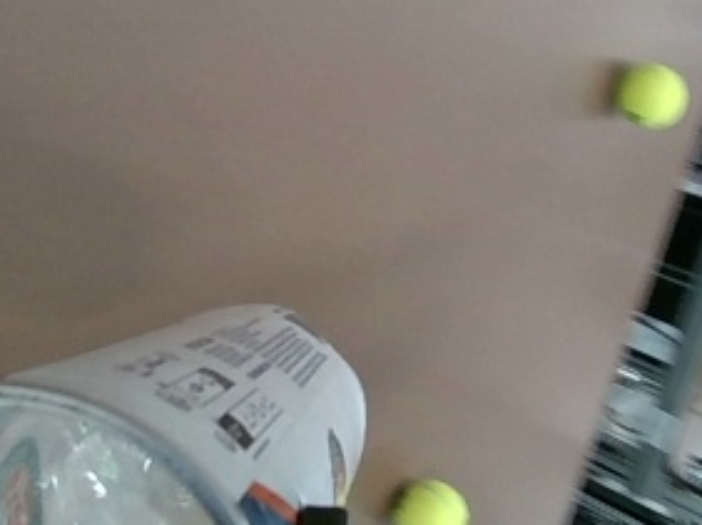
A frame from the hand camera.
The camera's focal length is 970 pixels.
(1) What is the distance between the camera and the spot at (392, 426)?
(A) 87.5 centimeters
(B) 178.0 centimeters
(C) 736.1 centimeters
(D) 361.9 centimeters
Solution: (A) 87.5 centimeters
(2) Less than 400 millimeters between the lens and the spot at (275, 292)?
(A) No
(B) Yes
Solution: (A) No
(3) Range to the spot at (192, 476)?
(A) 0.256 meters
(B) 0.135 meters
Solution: (B) 0.135 meters
